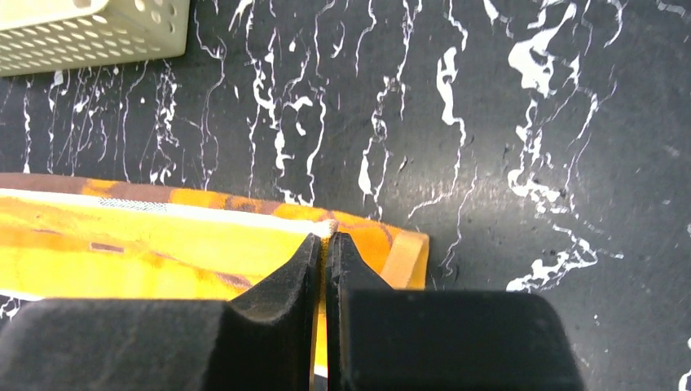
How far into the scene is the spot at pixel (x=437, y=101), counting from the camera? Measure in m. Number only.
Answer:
0.240
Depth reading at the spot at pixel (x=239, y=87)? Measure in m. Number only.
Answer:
0.292
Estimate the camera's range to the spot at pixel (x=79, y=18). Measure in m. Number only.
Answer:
0.245
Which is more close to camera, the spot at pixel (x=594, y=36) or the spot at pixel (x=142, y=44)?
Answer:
spot at pixel (x=594, y=36)
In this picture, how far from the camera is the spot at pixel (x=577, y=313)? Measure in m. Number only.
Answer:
0.206
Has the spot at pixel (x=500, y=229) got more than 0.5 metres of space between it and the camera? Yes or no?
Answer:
no
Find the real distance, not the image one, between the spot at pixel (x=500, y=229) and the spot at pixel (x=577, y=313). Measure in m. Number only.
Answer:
0.064
